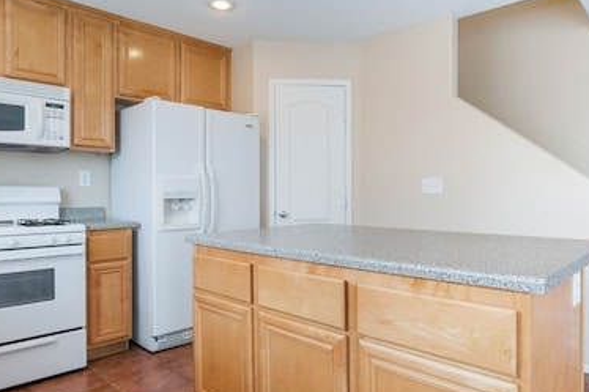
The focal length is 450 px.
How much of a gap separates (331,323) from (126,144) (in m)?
2.46

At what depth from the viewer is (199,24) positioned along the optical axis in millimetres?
3549

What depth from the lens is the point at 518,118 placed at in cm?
378

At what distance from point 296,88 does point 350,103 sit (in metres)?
0.48

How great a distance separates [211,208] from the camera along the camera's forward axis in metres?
3.42

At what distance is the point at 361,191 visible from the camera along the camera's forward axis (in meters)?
3.89

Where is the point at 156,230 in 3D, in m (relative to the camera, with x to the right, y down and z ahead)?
(-0.93, 0.24, 3.19)

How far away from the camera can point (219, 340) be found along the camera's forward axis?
207 cm

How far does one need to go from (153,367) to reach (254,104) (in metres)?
2.17

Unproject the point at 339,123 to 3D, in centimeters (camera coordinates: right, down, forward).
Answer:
(40, -63, 390)

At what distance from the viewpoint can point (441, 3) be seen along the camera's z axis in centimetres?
302

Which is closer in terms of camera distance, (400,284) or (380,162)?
(400,284)

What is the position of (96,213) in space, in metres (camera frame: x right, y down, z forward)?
(-1.47, 0.13, 3.56)

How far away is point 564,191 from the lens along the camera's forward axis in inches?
109

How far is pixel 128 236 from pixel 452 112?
2478mm

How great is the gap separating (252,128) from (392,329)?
8.58ft

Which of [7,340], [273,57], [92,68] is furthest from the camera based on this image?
[273,57]

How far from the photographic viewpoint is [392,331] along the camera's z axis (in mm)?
1362

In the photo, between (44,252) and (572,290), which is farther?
(44,252)

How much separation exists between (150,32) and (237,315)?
2.57 m

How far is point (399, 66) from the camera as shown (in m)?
3.57

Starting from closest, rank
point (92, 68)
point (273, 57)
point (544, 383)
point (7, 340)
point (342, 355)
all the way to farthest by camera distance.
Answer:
point (544, 383) → point (342, 355) → point (7, 340) → point (92, 68) → point (273, 57)

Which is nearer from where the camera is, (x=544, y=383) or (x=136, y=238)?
(x=544, y=383)
